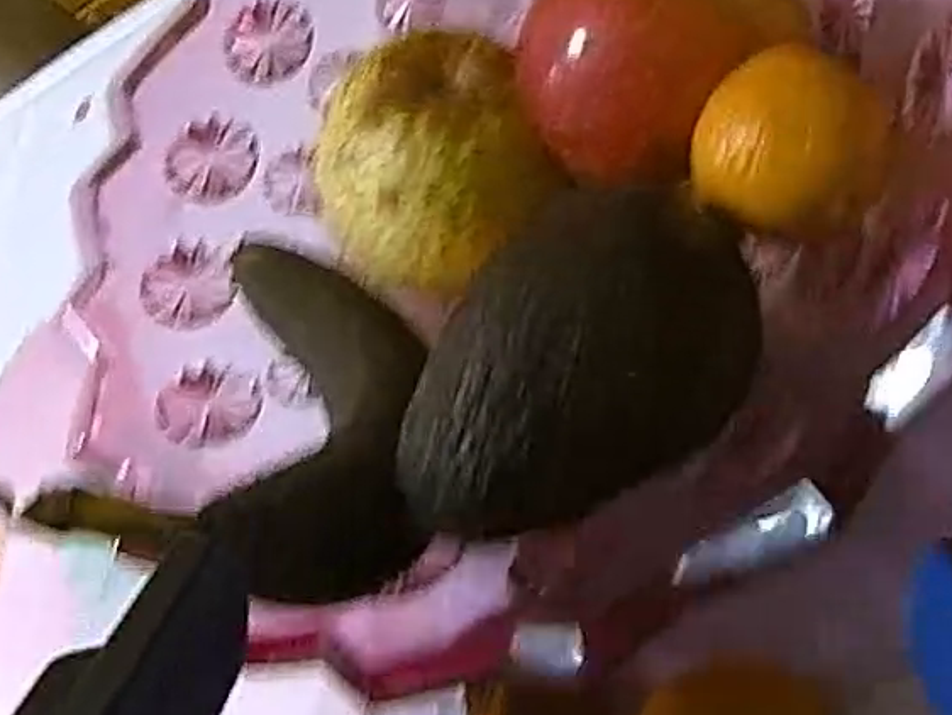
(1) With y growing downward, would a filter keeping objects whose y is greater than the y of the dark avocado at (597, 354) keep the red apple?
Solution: no
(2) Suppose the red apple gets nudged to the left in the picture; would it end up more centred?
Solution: yes
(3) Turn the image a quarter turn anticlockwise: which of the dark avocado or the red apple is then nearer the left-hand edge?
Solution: the red apple
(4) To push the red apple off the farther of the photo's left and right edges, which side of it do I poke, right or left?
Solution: right
